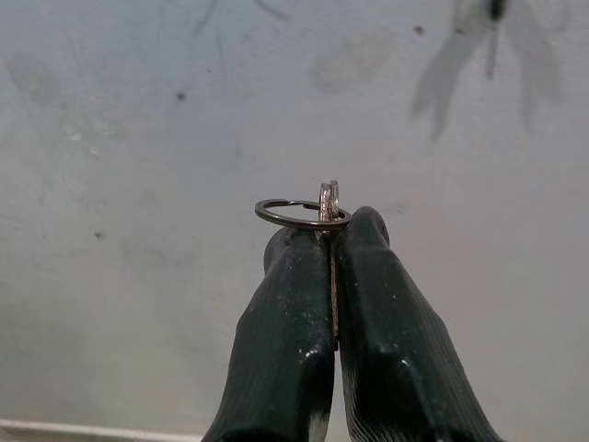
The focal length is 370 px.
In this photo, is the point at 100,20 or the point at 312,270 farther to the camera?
the point at 100,20

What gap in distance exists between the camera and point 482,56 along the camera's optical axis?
0.32 metres

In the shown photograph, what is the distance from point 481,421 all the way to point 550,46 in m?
0.35

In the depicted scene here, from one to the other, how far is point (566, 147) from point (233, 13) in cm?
33.3

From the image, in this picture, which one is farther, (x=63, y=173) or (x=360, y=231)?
(x=63, y=173)

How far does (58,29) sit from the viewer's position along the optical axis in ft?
1.18

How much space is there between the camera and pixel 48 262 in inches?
21.55

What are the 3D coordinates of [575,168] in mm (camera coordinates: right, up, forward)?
(274, 43, 355)

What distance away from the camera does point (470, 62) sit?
0.32 meters

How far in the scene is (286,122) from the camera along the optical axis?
0.38 m

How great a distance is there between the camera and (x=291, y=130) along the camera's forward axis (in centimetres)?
37.8

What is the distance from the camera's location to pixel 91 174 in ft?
1.48

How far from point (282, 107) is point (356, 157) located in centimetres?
9.0

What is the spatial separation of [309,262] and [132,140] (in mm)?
399

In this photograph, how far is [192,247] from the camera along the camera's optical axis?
19.15 inches

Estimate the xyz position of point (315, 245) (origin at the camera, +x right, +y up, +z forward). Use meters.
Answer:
(0.005, -0.007, 0.079)

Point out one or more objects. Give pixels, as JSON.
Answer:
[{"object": "split ring", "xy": [302, 215]}]

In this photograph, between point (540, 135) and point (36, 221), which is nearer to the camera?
point (540, 135)
